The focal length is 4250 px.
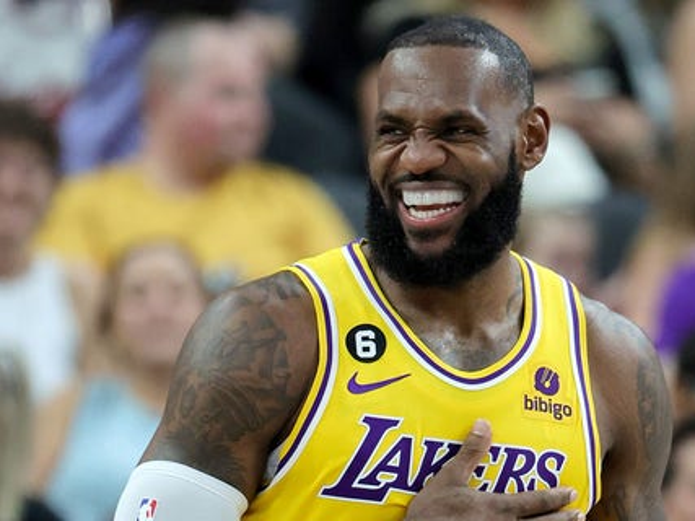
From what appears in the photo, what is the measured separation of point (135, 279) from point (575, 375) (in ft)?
22.9

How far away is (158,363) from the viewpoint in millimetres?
15680

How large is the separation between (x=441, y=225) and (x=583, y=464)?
660 mm

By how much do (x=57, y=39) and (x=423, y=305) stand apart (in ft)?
35.8

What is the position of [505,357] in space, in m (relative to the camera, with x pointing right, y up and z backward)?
(0.33, -0.20, -8.91)

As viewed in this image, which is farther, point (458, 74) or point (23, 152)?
point (23, 152)

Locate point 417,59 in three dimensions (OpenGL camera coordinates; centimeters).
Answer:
(14, 41, -862)

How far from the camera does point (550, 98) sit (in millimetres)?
19780

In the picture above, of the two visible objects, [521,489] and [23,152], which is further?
[23,152]

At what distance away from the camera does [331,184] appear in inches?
750

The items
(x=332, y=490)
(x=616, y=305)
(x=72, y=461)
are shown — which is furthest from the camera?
(x=616, y=305)

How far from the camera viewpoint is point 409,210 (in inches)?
340

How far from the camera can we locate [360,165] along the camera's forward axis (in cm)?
2039

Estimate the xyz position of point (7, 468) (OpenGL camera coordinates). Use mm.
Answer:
(-1143, -697, -14275)

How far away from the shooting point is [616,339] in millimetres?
9257

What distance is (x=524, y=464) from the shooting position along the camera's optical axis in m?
8.75

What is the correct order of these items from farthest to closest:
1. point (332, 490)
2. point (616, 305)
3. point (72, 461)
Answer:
1. point (616, 305)
2. point (72, 461)
3. point (332, 490)

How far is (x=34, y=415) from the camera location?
1581 centimetres

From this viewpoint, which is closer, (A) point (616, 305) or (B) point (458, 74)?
(B) point (458, 74)

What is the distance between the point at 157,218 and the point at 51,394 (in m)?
1.20

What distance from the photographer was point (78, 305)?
16.8 metres

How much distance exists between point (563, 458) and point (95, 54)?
10.3 meters

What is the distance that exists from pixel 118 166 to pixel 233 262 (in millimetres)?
791
